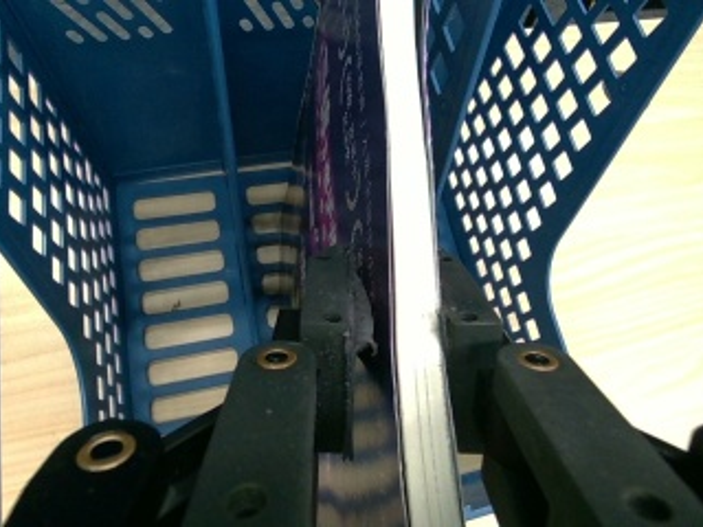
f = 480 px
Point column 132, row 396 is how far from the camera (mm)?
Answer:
Maybe 302 mm.
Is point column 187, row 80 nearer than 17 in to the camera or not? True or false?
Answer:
true
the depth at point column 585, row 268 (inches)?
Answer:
15.4 in, roughly.
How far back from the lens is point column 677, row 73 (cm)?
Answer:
The depth is 48.9 cm.
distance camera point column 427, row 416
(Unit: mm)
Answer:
It's roughly 74 mm from the lens.
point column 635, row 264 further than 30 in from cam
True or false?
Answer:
false
